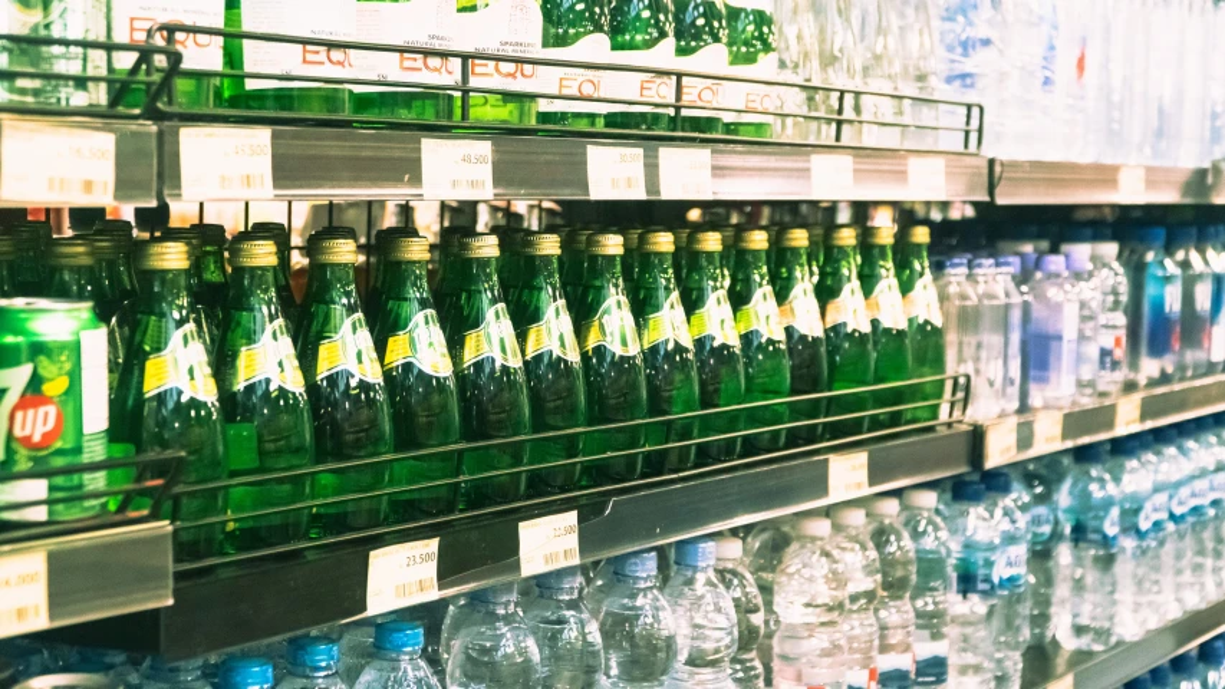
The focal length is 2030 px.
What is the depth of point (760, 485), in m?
1.593
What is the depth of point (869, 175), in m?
1.678
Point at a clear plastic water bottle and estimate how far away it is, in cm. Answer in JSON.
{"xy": [1090, 550], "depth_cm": 238.3}
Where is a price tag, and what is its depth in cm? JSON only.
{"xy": [226, 162], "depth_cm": 118.8}
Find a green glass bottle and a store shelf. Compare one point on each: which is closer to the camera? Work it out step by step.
Green glass bottle: pixel (171, 394), depth ≈ 123.4 cm
Store shelf: pixel (491, 547), depth ≈ 136.4 cm
Compare the depths: 123.4 < 136.4
Closer: green glass bottle
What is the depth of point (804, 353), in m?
1.756
